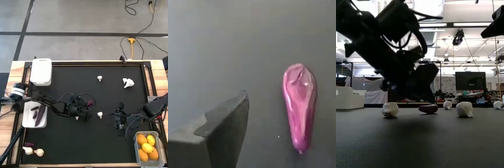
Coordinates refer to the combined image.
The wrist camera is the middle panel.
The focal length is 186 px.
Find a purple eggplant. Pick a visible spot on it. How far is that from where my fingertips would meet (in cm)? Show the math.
Where the fingertips would meet: at (297, 99), depth ≈ 11.0 cm
Purple eggplant: at (299, 104), depth ≈ 11.5 cm
Ahead = object depth − fingertip depth = 11.5 − 11.0 = 0.5 cm
Right of the fingertips ≈ 0.2 cm
Down from the fingertips ≈ 0.4 cm
Distance = √(ahead² + right² + down²) = √(0.5² + 0.2² + 0.4²) = 0.7 cm
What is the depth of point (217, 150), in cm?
6.6
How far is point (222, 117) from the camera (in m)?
0.072
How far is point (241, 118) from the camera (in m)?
0.090
